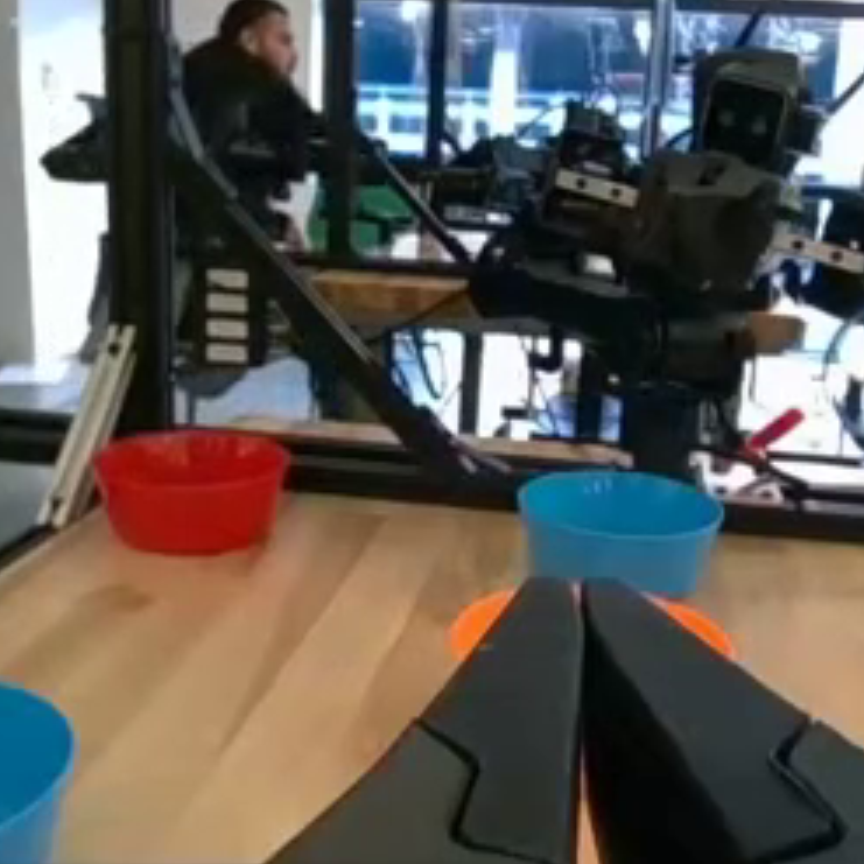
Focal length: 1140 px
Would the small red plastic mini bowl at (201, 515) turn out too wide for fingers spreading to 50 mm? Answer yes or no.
yes
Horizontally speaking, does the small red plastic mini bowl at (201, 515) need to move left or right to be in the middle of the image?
right
